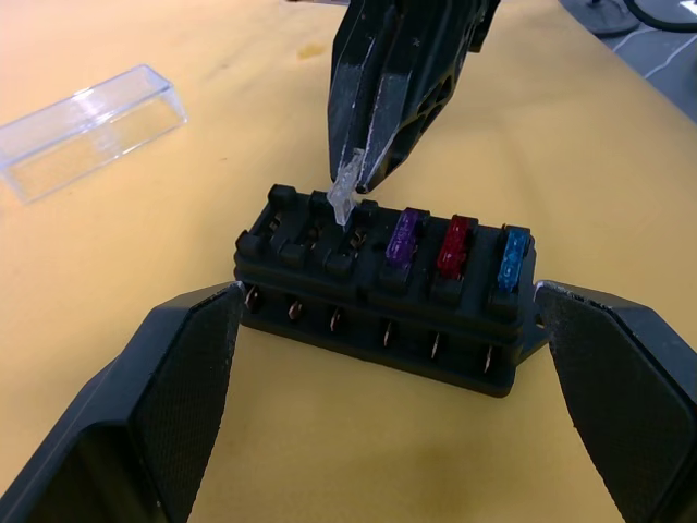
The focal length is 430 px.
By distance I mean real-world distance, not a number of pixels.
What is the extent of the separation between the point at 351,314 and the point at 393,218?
3.3 cm

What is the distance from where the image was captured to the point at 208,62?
0.932ft

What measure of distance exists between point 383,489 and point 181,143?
0.194m

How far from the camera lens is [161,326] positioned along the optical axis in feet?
0.230

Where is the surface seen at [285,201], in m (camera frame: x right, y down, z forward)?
(-0.018, -0.018, 0.139)

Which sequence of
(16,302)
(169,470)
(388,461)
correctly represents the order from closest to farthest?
1. (169,470)
2. (388,461)
3. (16,302)

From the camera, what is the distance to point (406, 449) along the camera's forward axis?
0.373 feet

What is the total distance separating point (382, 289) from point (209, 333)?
0.183 ft

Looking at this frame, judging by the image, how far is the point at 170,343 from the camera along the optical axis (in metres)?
0.067

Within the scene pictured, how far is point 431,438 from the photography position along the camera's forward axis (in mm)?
115

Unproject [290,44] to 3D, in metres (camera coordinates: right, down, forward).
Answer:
(-0.035, -0.146, 0.289)

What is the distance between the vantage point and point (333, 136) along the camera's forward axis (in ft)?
0.440

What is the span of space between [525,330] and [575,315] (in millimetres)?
39

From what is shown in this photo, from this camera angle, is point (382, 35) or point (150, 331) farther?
point (382, 35)

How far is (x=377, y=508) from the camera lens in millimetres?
103

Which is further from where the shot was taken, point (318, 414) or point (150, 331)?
point (318, 414)

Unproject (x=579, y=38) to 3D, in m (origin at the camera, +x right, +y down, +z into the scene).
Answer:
(0.148, -0.135, 0.256)

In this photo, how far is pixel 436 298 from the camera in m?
0.117

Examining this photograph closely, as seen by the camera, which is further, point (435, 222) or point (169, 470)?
point (435, 222)

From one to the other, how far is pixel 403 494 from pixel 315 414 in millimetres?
33

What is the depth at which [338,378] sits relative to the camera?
131mm

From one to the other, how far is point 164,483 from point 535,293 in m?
0.105

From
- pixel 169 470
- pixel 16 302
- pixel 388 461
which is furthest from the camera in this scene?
pixel 16 302
